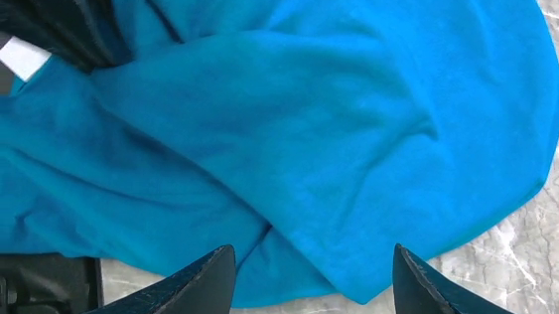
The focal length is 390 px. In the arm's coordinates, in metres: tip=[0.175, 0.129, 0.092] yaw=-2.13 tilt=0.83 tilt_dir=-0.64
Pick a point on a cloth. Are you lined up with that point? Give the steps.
Cloth: at (312, 120)
Spot straight below the gripper: (307, 238)
Gap right in the picture ≈ 0.002 m
Gap up in the picture ≈ 0.058 m
Picture right, in the arm's axes = (cos(yaw), sin(yaw)) = (cos(-2.13), sin(-2.13)) = (-0.531, -0.848)
Picture up, in the arm's axes = (-sin(yaw), cos(yaw)) = (0.848, -0.531)
Move = gap right * picture right + gap up * picture up = 0.002 * (-0.531, -0.848) + 0.058 * (0.848, -0.531) = (0.048, -0.032) m
New position = tip + move = (0.175, 0.129) + (0.048, -0.032) = (0.223, 0.097) m
Distance to move = sqrt(0.048^2 + (-0.032)^2) = 0.058 m
Lined up (within 0.02 m)? 0.058 >= 0.02, so no
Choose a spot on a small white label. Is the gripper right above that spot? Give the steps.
Small white label: at (21, 56)
Spot straight below the gripper: (307, 238)
Gap right in the picture ≈ -0.141 m
Gap up in the picture ≈ 0.092 m
Picture right, in the arm's axes = (cos(yaw), sin(yaw)) = (cos(-2.13), sin(-2.13)) = (-0.531, -0.848)
Picture up, in the arm's axes = (-sin(yaw), cos(yaw)) = (0.848, -0.531)
Move = gap right * picture right + gap up * picture up = -0.141 * (-0.531, -0.848) + 0.092 * (0.848, -0.531) = (0.153, 0.071) m
New position = tip + move = (0.175, 0.129) + (0.153, 0.071) = (0.328, 0.200) m
Distance to move = sqrt(0.153^2 + 0.071^2) = 0.169 m
Lined up (within 0.02 m)? 0.169 >= 0.02, so no
